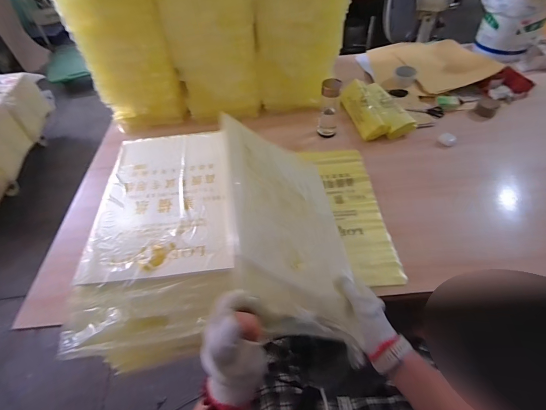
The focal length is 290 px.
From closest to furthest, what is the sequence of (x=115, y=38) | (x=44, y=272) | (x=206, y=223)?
(x=206, y=223)
(x=44, y=272)
(x=115, y=38)

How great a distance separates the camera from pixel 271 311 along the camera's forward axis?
31.9 cm

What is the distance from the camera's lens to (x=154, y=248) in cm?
50.4

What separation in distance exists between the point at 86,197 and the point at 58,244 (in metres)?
0.175

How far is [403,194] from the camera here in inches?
39.81

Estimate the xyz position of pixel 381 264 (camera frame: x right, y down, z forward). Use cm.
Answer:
(26.7, 14.6, 70.1)

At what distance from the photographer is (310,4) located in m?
0.889

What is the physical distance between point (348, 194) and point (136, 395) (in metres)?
1.229

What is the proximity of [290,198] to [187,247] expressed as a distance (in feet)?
0.691

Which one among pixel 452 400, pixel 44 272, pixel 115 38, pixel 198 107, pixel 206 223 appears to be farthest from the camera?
pixel 198 107

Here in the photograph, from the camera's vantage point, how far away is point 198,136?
0.703 m

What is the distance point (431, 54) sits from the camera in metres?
1.228

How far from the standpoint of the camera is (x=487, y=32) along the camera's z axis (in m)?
1.186

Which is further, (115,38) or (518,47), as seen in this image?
(518,47)

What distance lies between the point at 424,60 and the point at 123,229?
1.363m

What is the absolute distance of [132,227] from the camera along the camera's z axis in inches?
21.13

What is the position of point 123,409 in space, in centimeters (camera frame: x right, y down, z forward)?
(-62.5, 85.2, 118.8)

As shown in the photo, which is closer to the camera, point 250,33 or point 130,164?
point 130,164

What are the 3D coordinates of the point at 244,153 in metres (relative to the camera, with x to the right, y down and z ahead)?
(-0.054, -0.097, 0.540)

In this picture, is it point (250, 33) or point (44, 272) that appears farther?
point (250, 33)

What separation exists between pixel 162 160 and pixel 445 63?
47.89 inches

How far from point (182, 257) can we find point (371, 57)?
4.465 feet

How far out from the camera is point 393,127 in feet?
3.150
